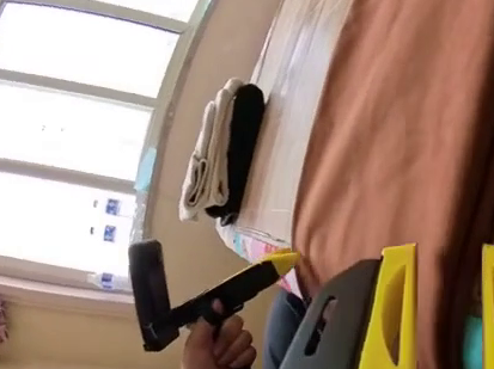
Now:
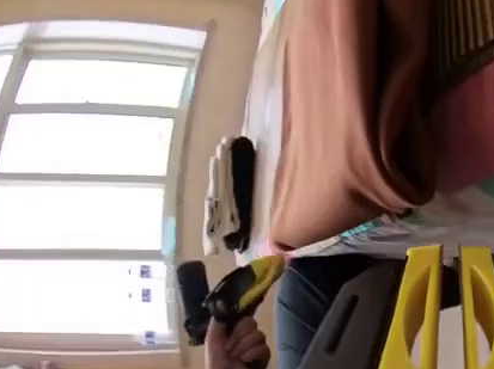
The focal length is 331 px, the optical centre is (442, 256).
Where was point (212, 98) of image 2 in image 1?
[227, 21]
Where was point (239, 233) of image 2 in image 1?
[225, 208]
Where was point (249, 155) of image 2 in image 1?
[256, 110]
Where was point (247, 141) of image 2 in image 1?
[256, 91]
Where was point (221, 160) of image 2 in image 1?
[220, 110]
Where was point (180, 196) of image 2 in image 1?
[166, 126]
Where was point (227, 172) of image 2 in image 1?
[224, 127]
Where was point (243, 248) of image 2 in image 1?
[227, 225]
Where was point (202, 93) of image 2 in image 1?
[218, 13]
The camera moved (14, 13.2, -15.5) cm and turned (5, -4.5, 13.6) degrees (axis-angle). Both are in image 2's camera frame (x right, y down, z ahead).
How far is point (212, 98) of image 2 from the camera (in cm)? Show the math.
Match in image 1: (227, 21)
Lens distortion: too large to triangulate
Estimated depth ≈ 141.4 cm
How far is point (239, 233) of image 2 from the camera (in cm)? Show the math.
Match in image 1: (225, 208)
Lens distortion: too large to triangulate
Estimated depth ≈ 89.7 cm
